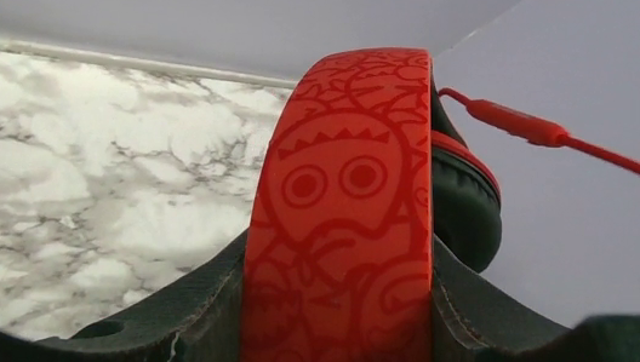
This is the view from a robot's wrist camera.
Prompt: Give me the depth of the surface at column 306, row 40.
Response: Approximately 61.2 cm.

Prompt: Give me the depth of the surface at column 506, row 141.
Response: Approximately 73.1 cm.

Prompt: Give me the depth of the surface at column 504, row 62.
Response: Approximately 72.6 cm.

Prompt: Give me the depth of the surface at column 266, row 176.
Response: Approximately 11.4 cm.

Prompt: Give me the depth of the surface at column 624, row 201.
Response: Approximately 63.0 cm.

